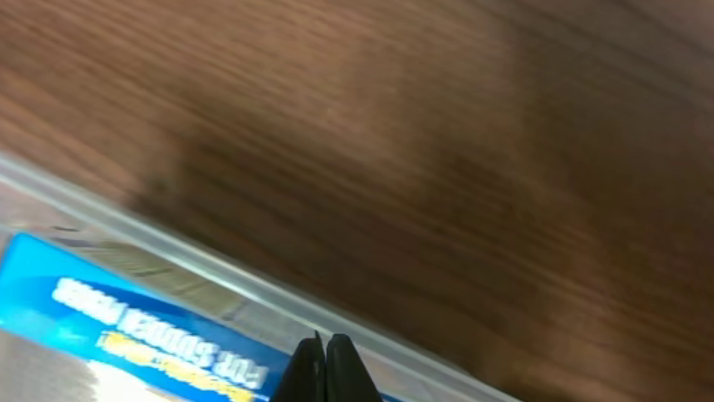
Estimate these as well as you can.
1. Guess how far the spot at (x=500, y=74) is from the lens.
24.3 centimetres
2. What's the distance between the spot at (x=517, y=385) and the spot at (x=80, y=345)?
19.7 centimetres
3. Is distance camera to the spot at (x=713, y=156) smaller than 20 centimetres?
No
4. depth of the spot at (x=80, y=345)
11.3 centimetres
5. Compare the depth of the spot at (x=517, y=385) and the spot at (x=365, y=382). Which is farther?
The spot at (x=517, y=385)
